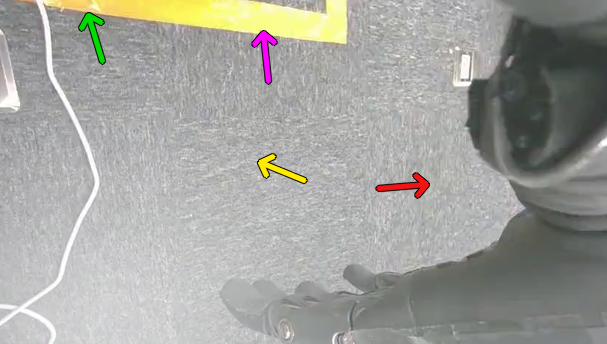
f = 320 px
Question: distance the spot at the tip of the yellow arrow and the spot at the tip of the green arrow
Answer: 0.454 m

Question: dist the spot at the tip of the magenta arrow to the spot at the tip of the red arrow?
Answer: 0.720 m

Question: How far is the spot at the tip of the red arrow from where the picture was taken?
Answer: 1.078 m

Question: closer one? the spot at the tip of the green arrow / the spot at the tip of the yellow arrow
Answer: the spot at the tip of the green arrow

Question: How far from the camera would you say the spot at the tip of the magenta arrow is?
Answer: 0.737 m

